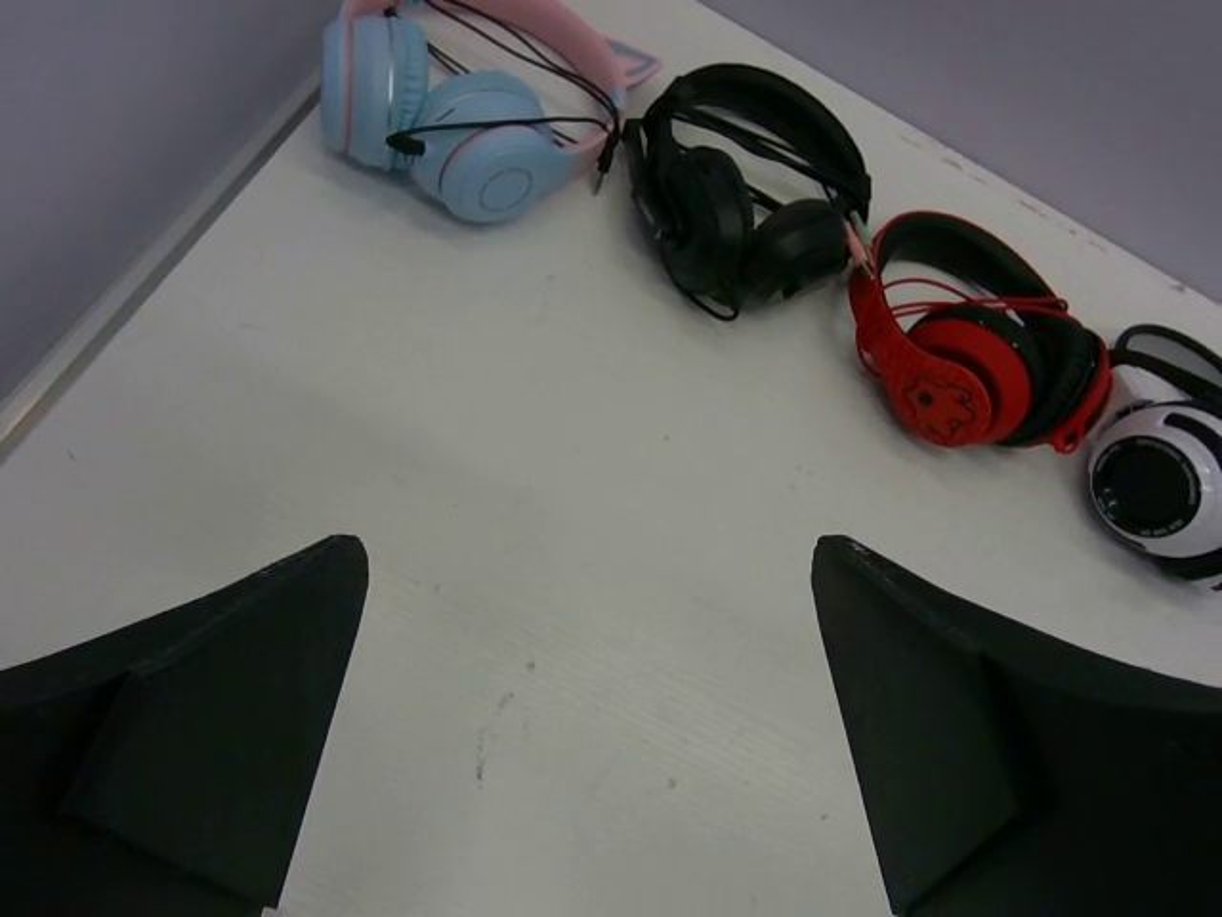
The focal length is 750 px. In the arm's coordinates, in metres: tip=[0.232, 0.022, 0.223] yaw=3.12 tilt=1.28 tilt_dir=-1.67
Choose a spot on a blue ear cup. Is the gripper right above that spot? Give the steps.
Blue ear cup: at (388, 67)
Where the gripper would land: (475, 679)
Error right in the image: about -0.073 m
Error up in the image: about 0.298 m
Image right, in the arm's axes = (cos(yaw), sin(yaw)) = (cos(3.12), sin(3.12)) = (-1.000, 0.022)
Image up, in the arm's axes = (-sin(yaw), cos(yaw)) = (-0.022, -1.000)
Move = error right * image right + error up * image up = -0.073 * (-1.000, 0.022) + 0.298 * (-0.022, -1.000) = (0.066, -0.300) m
New position = tip + move = (0.232, 0.022) + (0.066, -0.300) = (0.298, -0.278) m
Distance to move = sqrt(0.066^2 + (-0.300)^2) = 0.307 m
Lined up (within 0.02 m)? 0.307 >= 0.02, so no
